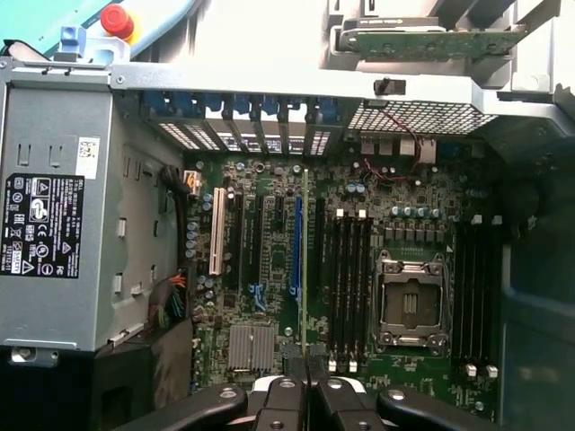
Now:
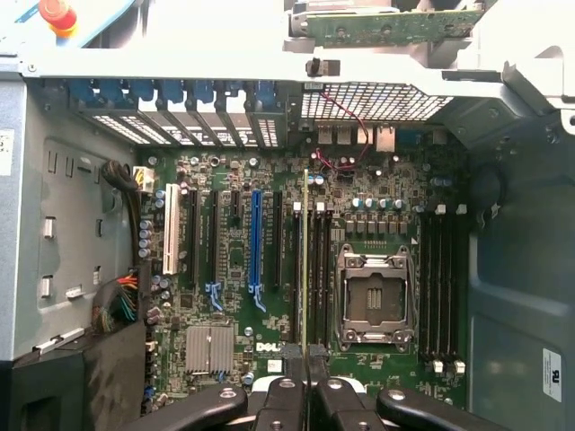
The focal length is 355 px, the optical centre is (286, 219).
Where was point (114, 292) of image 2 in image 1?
[169, 290]
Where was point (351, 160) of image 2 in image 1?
[392, 170]
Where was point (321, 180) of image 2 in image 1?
[362, 189]
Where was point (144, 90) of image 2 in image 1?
[214, 101]
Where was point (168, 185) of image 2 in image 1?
[216, 189]
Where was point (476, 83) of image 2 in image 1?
[528, 103]
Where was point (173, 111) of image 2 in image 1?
[237, 121]
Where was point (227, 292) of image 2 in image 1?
[269, 293]
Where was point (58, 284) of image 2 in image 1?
[126, 281]
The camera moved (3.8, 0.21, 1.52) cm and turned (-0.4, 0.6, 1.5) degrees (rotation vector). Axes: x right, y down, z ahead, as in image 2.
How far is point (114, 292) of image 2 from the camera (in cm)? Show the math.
Match in image 1: (169, 290)
Lens distortion: small
Corrected for the turn = (169, 290) rotated by (0.4, -0.6, -1.5) degrees = (167, 291)
Shift in x = 167 - 114 = 53 px
Pixels from centre = 167 - 286 = -119 px
Depth = (focal length * move right - pixels from centre * move ahead) / shift = (355 * 3.8 - (-119) * 1.52) / 53 = (1349 - (-180.88)) / 53 = 1529.88 / 53 = 28.9 cm
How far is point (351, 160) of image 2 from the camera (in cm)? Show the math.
Match in image 1: (392, 170)
Lens distortion: small
Corrected for the turn = (392, 170) rotated by (0.4, -0.6, -1.5) degrees = (387, 165)
Shift in x = 387 - 351 = 36 px
Pixels from centre = 387 - 286 = 101 px
Depth = (focal length * move right - pixels from centre * move ahead) / shift = (355 * 3.8 - 101 * 1.52) / 36 = (1349 - 153.52) / 36 = 1195.48 / 36 = 33.2 cm
